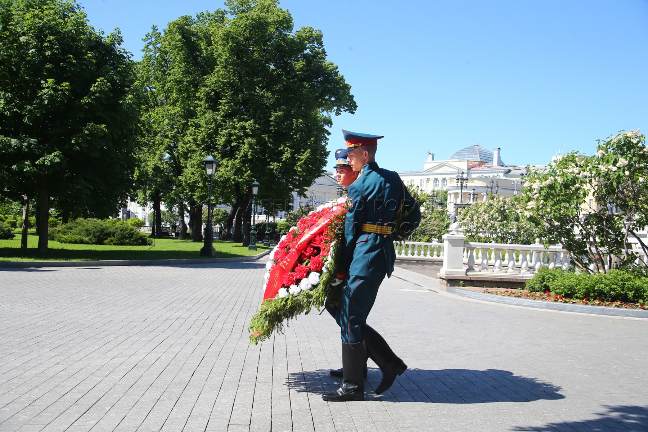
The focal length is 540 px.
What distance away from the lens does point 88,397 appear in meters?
4.13

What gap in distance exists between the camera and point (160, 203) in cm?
4619

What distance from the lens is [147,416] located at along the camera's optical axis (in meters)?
3.79

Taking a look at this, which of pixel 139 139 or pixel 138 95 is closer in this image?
pixel 138 95

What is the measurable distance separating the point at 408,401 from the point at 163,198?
40.6 meters

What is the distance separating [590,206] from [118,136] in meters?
15.5

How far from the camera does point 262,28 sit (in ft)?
108

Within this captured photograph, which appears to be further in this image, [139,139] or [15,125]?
[139,139]

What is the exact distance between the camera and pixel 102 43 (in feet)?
66.2

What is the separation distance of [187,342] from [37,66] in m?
15.5

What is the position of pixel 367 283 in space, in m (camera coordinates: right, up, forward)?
(0.33, -0.51, 4.14)

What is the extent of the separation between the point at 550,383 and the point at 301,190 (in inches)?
1228

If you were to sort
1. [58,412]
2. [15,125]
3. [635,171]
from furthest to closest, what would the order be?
[15,125], [635,171], [58,412]

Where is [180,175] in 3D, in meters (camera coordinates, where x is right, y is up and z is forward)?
(-9.65, 2.71, 36.56)

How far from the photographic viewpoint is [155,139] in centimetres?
3928

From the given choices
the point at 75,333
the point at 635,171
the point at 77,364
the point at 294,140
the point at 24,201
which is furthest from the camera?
the point at 294,140

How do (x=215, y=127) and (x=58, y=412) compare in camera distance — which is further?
(x=215, y=127)

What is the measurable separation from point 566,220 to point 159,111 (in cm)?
3171

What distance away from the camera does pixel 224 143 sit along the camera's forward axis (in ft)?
108

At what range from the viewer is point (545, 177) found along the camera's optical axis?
12922mm

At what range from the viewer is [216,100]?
34.6 m

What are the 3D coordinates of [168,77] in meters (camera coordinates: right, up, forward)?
(-10.24, 9.13, 35.75)

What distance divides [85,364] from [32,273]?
10200 mm
